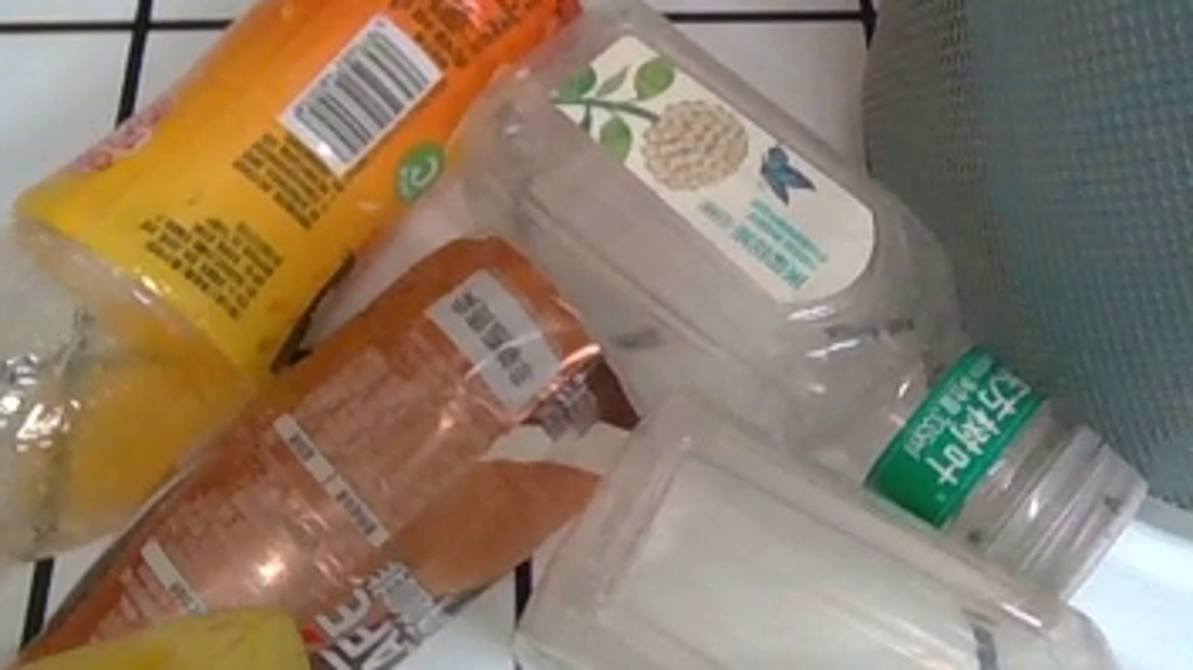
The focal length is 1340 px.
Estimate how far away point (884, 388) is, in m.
0.27
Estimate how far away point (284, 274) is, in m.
0.27
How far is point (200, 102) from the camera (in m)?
0.28
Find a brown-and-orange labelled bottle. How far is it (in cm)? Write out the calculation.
Location: (389, 479)
Edges: (243, 416), (426, 636)
Size in the image = √((426 - 243)² + (636 - 416)²) = 286 px
Physical size ≈ 5.3 cm
Distance from the camera = focal length · physical size / size in the image = 1340 · 5.3 / 286 = 24.8 cm
